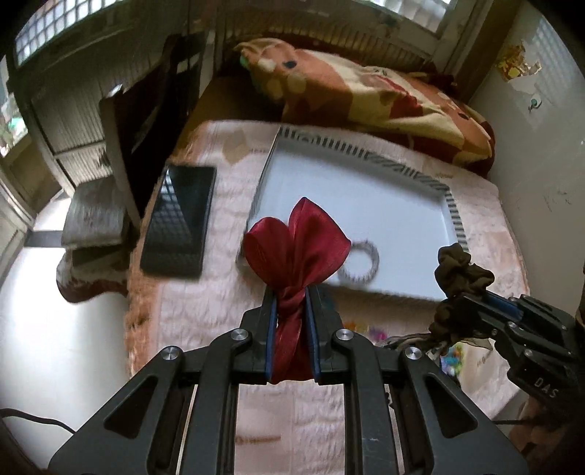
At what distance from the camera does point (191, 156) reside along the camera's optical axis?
29.2 centimetres

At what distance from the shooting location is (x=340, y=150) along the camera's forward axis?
0.331m

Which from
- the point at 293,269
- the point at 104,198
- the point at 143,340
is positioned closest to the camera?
the point at 293,269

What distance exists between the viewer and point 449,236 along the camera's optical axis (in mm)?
318

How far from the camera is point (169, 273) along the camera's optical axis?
21.5 cm

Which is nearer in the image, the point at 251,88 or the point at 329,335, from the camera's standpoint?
the point at 329,335

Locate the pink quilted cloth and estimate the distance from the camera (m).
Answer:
(205, 303), 0.211 m

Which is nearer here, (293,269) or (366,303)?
(293,269)

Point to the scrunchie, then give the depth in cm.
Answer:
[461, 278], 12.4 cm

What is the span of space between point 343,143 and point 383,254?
17.7 cm

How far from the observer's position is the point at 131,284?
205 mm

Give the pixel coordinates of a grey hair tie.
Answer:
[360,261]

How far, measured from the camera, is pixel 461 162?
425mm

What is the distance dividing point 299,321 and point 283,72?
1.144ft

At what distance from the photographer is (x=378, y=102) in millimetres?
324

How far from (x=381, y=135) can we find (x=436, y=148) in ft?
0.486

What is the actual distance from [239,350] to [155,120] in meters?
0.512

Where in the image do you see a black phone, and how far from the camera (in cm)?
[179,219], 24.3 cm

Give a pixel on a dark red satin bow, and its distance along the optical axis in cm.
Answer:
[294, 249], 12.4 cm

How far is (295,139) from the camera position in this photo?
32.6 cm

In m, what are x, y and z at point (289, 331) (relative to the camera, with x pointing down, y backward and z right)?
(0.045, -0.104, 0.000)

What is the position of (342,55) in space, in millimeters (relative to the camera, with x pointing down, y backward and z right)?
(-471, -426, 136)
